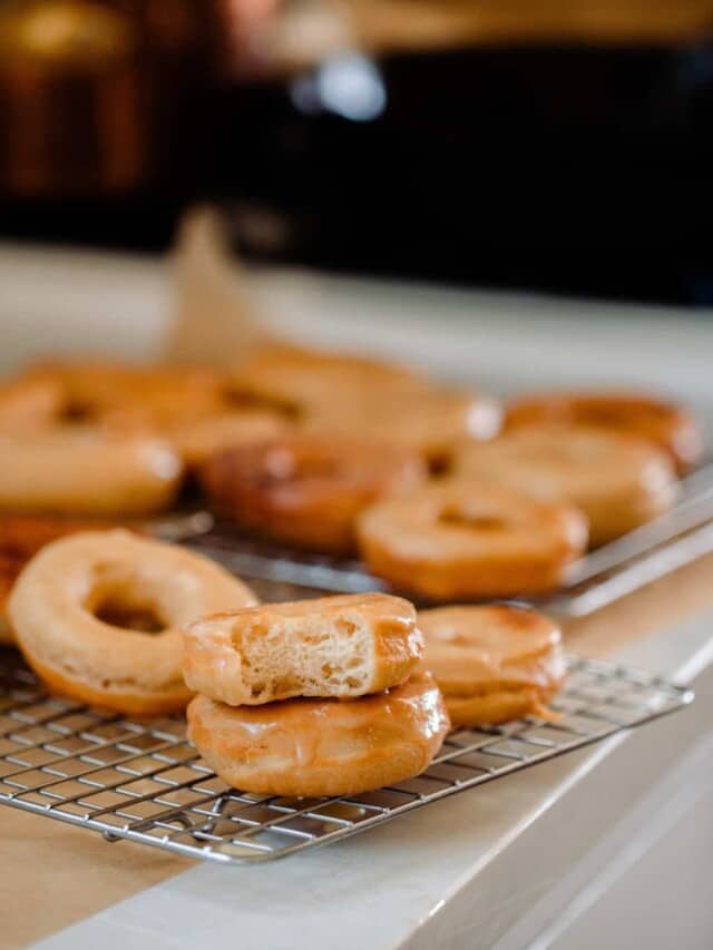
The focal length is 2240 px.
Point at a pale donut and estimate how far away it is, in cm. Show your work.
Pixel: (323, 741)
Edge pixels: (198, 750), (446, 732)
Apparent size = √((446 - 198)² + (750 - 732)²) = 249 px
Actual size ≈ 8.2 cm
Depth = focal length · actual size / apparent size = 2240 · 8.2 / 249 = 73.8 cm
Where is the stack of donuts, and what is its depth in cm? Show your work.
Pixel: (313, 696)
Edge pixels: (188, 685), (442, 701)
Apparent size = √((442 - 188)² + (701 - 685)²) = 255 px
Actual size ≈ 8.4 cm
Depth = focal length · actual size / apparent size = 2240 · 8.4 / 255 = 73.8 cm
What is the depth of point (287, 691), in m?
0.744
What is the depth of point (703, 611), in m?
0.989
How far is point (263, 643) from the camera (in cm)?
73.4
